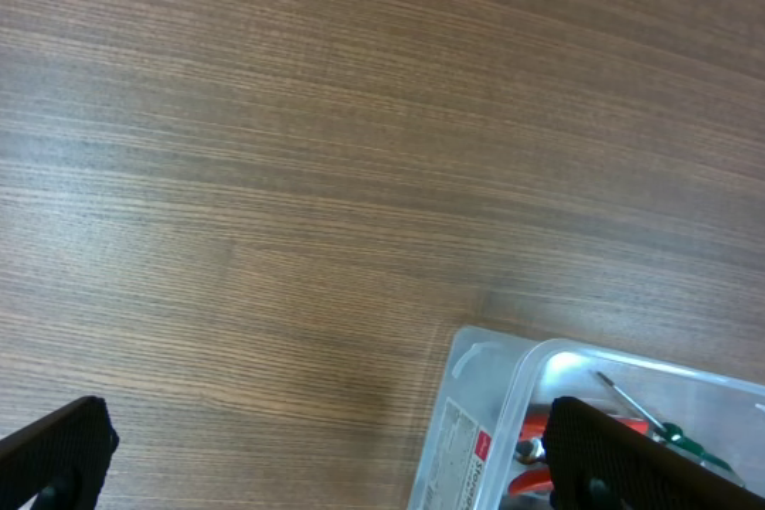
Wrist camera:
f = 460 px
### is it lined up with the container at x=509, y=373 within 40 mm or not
nope

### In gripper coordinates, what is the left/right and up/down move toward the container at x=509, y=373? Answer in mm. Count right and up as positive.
+81, -67

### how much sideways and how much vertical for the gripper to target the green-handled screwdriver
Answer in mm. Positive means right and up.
+235, -177

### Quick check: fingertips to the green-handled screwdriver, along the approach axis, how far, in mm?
160

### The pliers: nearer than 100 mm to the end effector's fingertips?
nope

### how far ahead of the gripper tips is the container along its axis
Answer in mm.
93

